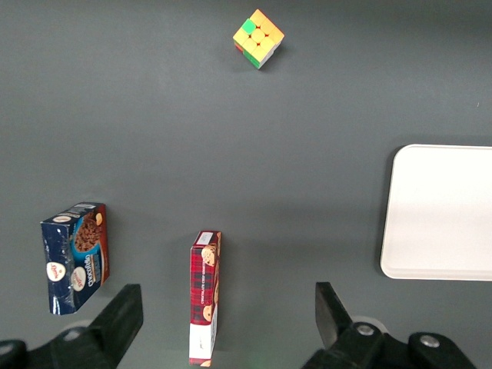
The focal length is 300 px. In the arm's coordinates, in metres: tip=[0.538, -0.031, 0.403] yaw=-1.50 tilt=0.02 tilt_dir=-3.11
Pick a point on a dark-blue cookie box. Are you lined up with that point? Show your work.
Dark-blue cookie box: at (75, 257)
Spot straight below the gripper: (240, 176)
Error right in the image ≈ -0.272 m
Error up in the image ≈ -0.118 m
Image right, in the arm's axes = (cos(yaw), sin(yaw)) = (cos(-1.50), sin(-1.50)) = (0.071, -0.997)
Image up, in the arm's axes = (-sin(yaw), cos(yaw)) = (0.997, 0.071)
Move = error right × image right + error up × image up = -0.272 × (0.071, -0.997) + (-0.118) × (0.997, 0.071) = (-0.137, 0.263) m
Goal = tip + move = (0.538, -0.031) + (-0.137, 0.263) = (0.401, 0.232) m
Length of the move = √((-0.137)² + 0.263²) = 0.297 m
Lined up (within 0.02 m)? 0.297 ≥ 0.02, so no
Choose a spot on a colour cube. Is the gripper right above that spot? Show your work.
Colour cube: at (258, 37)
Spot straight below the gripper: (240, 176)
Error right in the image ≈ 0.033 m
Error up in the image ≈ 0.226 m
Image right, in the arm's axes = (cos(yaw), sin(yaw)) = (cos(-1.50), sin(-1.50)) = (0.071, -0.997)
Image up, in the arm's axes = (-sin(yaw), cos(yaw)) = (0.997, 0.071)
Move = error right × image right + error up × image up = 0.033 × (0.071, -0.997) + 0.226 × (0.997, 0.071) = (0.228, -0.017) m
Goal = tip + move = (0.538, -0.031) + (0.228, -0.017) = (0.766, -0.048) m
Length of the move = √(0.228² + (-0.017)²) = 0.229 m
Lined up (within 0.02 m)? 0.229 ≥ 0.02, so no
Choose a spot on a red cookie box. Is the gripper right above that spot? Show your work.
Red cookie box: at (204, 296)
Spot straight below the gripper: (240, 176)
Error right in the image ≈ -0.062 m
Error up in the image ≈ -0.193 m
Image right, in the arm's axes = (cos(yaw), sin(yaw)) = (cos(-1.50), sin(-1.50)) = (0.071, -0.997)
Image up, in the arm's axes = (-sin(yaw), cos(yaw)) = (0.997, 0.071)
Move = error right × image right + error up × image up = -0.062 × (0.071, -0.997) + (-0.193) × (0.997, 0.071) = (-0.197, 0.048) m
Goal = tip + move = (0.538, -0.031) + (-0.197, 0.048) = (0.341, 0.017) m
Length of the move = √((-0.197)² + 0.048²) = 0.203 m
Lined up (within 0.02 m)? 0.203 ≥ 0.02, so no
